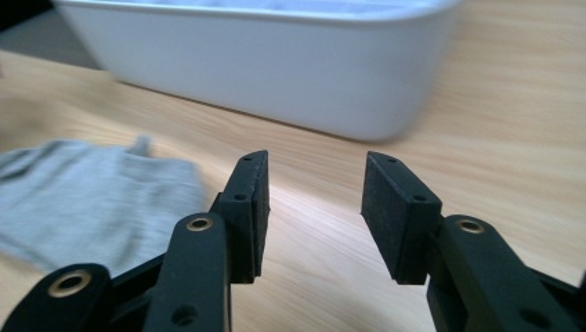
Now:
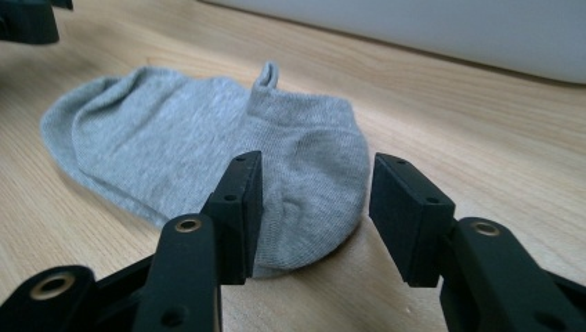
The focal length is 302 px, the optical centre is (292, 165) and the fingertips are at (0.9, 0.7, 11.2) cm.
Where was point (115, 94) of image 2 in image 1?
[24, 162]
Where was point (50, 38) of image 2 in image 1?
out of view
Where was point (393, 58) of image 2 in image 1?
[253, 126]
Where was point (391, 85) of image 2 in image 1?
[247, 146]
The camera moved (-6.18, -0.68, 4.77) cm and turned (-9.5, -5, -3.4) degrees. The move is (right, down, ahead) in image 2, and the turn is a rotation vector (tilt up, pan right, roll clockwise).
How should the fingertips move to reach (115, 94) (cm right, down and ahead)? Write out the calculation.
Same point in image 1: (24, 162)
Lens distortion: small
Corrected for the turn = (24, 162) rotated by (9.5, 5, 3.4) degrees = (65, 99)
Shift in x = 65 - 115 = -50 px
Pixels from centre = 65 - 292 = -227 px
Depth = (focal length * move right - pixels from centre * move ahead) / shift = (302 * (-6.18) - (-227) * 4.77) / (-50) = (-1866.36 - (-1082.79)) / (-50) = -783.57 / (-50) = 15.7 cm
Right of the camera ~ -9.3 cm
Down from the camera ~ -3.8 cm
Offset = (right, down, depth) - fingertips = (-9.3, -3.8, 15.7) - (0.9, 0.7, 11.2) = (-10.2, -4.5, 4.5) cm
Is that point where the fingertips would close? no
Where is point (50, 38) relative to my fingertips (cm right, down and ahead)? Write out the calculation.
Same point in image 1: out of view, so can't triangulate
Estimated depth ~ 16.6 cm
Right of the camera ~ -13.5 cm
Down from the camera ~ -7.1 cm
Offset = (right, down, depth) - fingertips = (-13.5, -7.1, 16.6) - (0.9, 0.7, 11.2) = (-14.4, -7.8, 5.4) cm
Is that point where the fingertips would close? no
